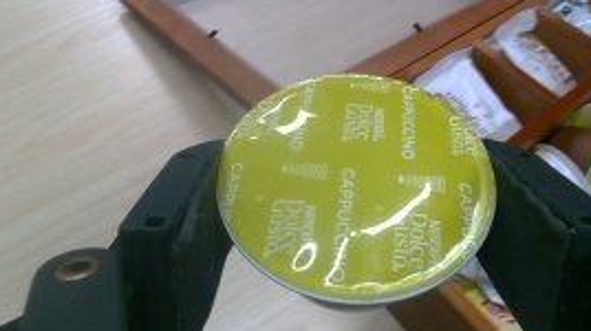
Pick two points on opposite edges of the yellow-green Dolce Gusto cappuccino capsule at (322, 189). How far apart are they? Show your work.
Physical size: about 5.1 cm
Edge pixels: (219, 189), (495, 189)
Size in pixels = 495 - 219 = 276 px
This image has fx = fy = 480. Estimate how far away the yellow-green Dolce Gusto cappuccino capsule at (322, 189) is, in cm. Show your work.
Distance from the camera = focal length * physical size / size in pixels = 480 * 5.1 / 276 = 8.9 cm
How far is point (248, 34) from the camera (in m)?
0.32
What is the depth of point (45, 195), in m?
0.24
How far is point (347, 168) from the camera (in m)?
0.09
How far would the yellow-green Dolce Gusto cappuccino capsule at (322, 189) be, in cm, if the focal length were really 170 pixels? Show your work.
Distance from the camera = focal length * physical size / size in pixels = 170 * 5.1 / 276 = 3.1 cm
